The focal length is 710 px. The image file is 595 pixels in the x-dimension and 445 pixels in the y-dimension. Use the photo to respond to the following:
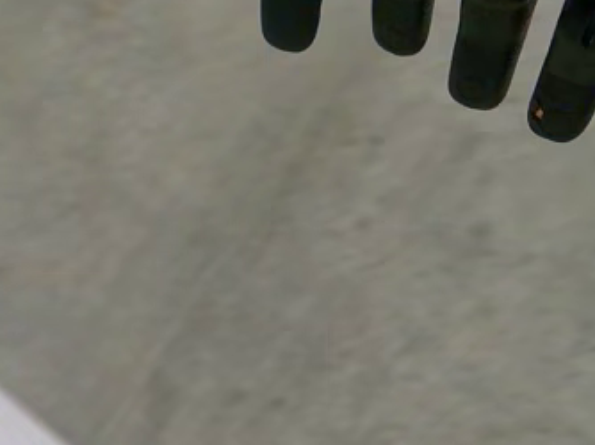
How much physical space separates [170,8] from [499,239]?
1.336 feet

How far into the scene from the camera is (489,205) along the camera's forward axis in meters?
0.632

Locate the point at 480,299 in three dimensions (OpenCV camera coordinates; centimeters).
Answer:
(16.0, 6.9, 62.1)

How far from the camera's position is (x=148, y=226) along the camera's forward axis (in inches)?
28.14

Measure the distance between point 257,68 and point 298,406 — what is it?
1.090 ft

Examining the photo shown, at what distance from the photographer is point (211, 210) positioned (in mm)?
700

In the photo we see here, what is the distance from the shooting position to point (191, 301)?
69.1 cm

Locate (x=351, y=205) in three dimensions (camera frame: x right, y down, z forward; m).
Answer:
(0.050, -0.015, 0.665)

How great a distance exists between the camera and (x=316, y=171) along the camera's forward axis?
679 mm

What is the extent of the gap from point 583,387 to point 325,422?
0.225 metres

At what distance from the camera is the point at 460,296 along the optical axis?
0.626 meters

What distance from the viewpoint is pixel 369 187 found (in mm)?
663

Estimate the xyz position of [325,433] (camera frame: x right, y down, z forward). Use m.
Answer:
(0.026, 0.196, 0.638)

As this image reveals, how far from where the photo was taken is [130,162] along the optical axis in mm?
731

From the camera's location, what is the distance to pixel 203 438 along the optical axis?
2.185 feet

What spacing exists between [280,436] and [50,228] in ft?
1.085

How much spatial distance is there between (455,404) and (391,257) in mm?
144

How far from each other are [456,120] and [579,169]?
0.114 metres
